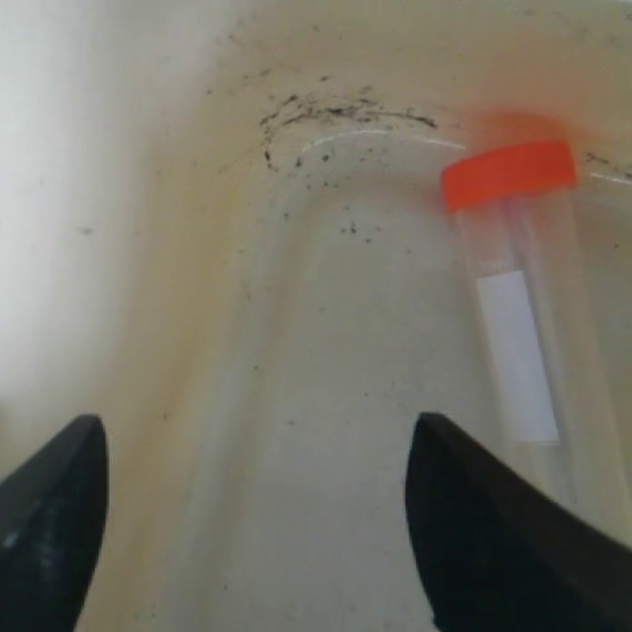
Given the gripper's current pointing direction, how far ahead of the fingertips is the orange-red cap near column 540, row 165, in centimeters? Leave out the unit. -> 7.6
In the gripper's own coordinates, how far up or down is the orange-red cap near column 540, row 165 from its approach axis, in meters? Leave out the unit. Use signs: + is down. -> -0.041
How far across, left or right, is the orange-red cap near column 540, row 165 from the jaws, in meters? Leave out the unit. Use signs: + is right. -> 0.077
